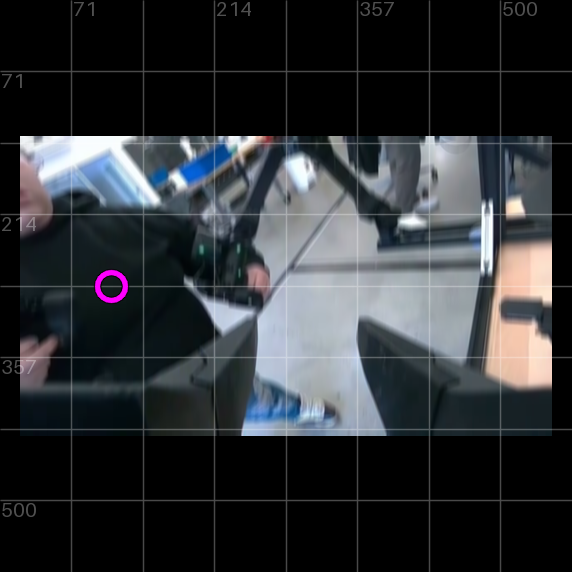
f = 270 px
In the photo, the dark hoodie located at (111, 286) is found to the left of the gripper.
